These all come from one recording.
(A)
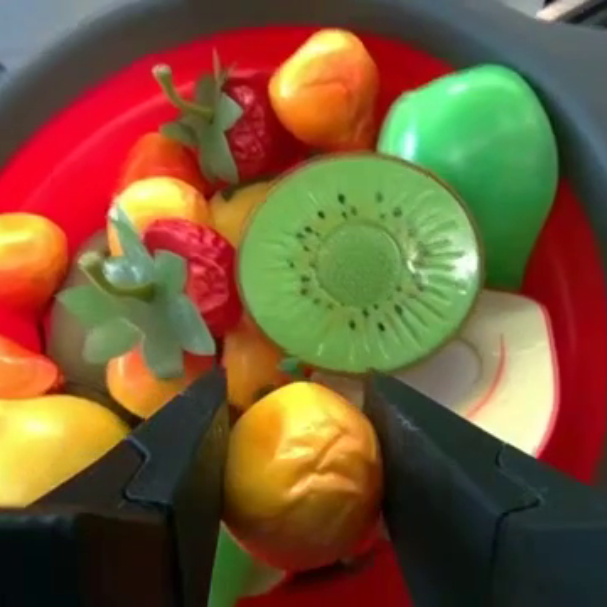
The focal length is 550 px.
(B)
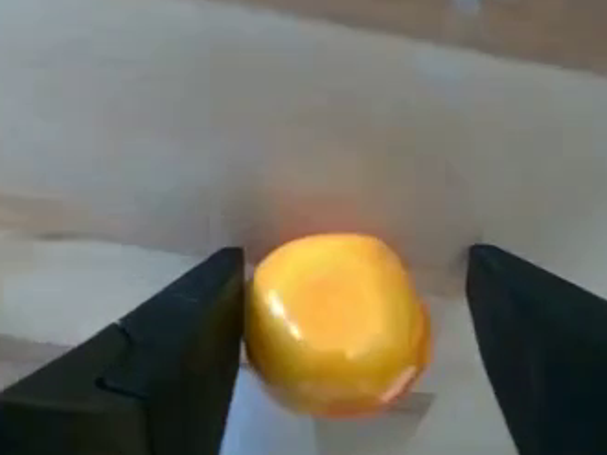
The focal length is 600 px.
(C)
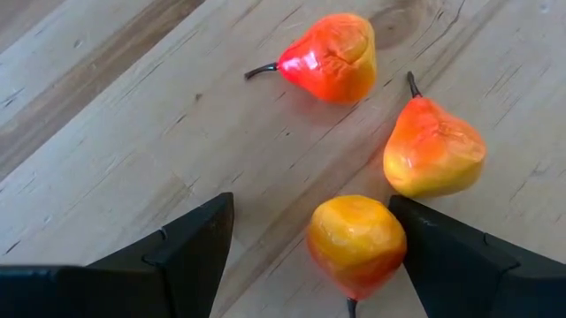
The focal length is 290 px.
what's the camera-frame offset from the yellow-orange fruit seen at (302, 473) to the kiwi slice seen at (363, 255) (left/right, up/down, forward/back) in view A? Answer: Right 0.6 inches; up 1.4 inches; forward 1.2 inches
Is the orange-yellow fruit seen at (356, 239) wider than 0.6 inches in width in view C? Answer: Yes
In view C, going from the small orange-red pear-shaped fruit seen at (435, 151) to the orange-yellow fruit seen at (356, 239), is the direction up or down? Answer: Down
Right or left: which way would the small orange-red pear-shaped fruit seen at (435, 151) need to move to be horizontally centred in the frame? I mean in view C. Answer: Left
